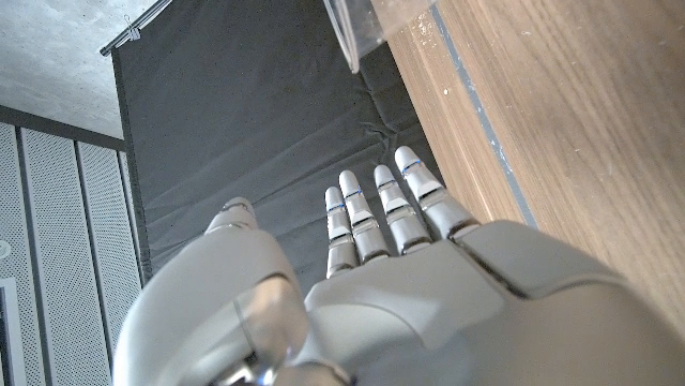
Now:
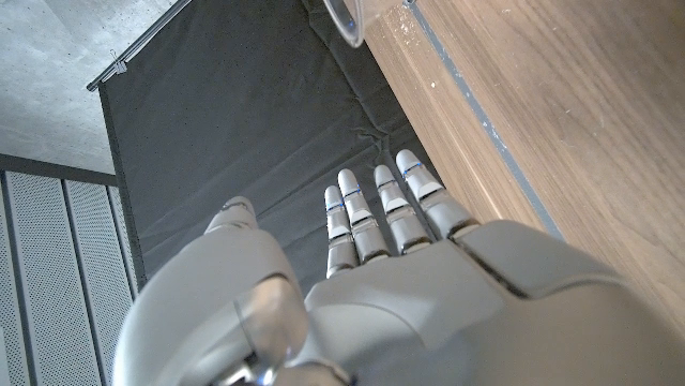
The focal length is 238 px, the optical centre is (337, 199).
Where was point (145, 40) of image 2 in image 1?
[159, 7]
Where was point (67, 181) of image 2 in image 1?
[80, 143]
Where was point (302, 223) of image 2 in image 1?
[301, 213]
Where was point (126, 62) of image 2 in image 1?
[140, 29]
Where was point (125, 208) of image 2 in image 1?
[132, 178]
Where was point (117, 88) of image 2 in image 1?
[129, 55]
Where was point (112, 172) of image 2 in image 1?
[122, 138]
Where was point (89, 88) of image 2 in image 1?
[102, 52]
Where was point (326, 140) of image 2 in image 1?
[334, 132]
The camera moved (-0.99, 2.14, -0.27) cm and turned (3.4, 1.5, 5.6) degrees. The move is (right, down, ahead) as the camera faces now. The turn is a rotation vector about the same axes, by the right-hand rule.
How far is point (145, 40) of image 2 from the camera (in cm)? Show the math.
Same point in image 1: (159, 7)
Lens distortion: small, but non-square pixels can throw off triangulation
Depth by eye: about 85.2 cm
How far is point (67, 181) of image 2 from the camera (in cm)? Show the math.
Same point in image 1: (80, 143)
Lens distortion: small
Corrected for the turn = (80, 143) rotated by (-3.4, -1.5, -5.6) degrees = (65, 182)
Parallax in x = 65 - 67 = -2 px, too small to triangulate
Depth by eye: about 125.8 cm
